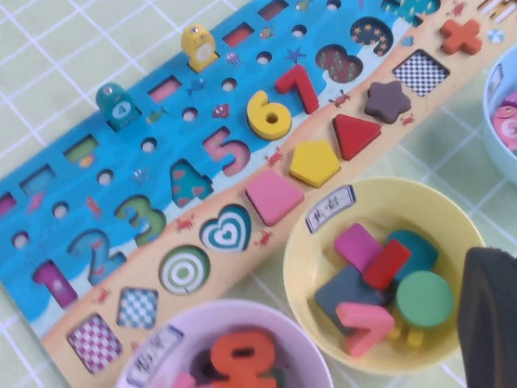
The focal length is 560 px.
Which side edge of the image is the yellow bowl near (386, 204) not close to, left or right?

Left.

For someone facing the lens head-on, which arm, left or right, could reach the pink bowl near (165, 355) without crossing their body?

Right.

